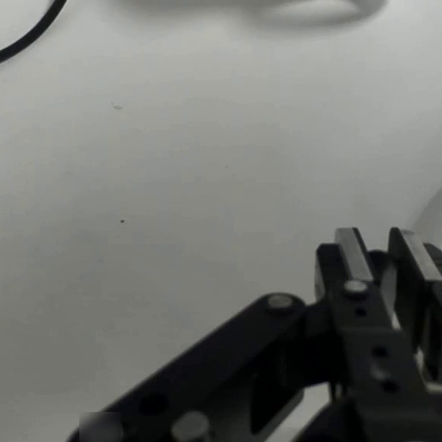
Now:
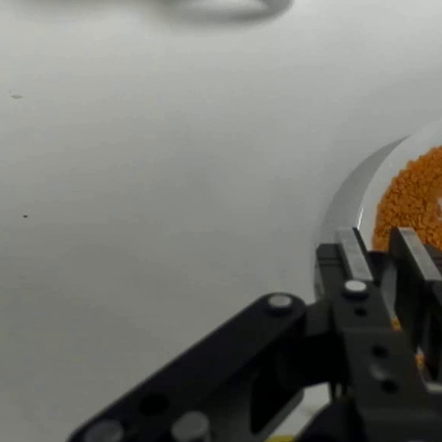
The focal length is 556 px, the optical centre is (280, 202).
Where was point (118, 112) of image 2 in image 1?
[207, 123]
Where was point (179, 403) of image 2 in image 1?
on the gripper
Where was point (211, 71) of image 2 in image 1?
[299, 79]
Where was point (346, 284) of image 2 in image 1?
on the gripper
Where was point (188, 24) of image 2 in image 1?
[278, 31]
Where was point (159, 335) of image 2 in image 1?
hidden
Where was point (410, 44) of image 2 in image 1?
out of view
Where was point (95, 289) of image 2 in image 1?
[180, 296]
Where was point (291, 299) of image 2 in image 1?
on the gripper
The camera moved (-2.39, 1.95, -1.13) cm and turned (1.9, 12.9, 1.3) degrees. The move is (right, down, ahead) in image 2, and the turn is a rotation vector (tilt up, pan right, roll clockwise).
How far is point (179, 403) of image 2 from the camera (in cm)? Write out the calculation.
In image 1: it moves with the camera, so can't triangulate
Depth ~ 8.9 cm
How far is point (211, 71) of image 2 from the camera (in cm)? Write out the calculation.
In image 1: (299, 79)
Lens distortion: small
Without the rotation = (299, 79) rotated by (-1.9, -12.9, -1.3) degrees = (170, 97)
Disparity in x = 170 - 211 = -41 px
Pixels from centre = 170 - 280 = -110 px
Depth = (focal length * move right - pixels from centre * move ahead) / disparity = (556 * (-2.39) - (-110) * (-1.13)) / (-41) = (-1328.84 - 124.3) / (-41) = -1453.14 / (-41) = 35.4 cm
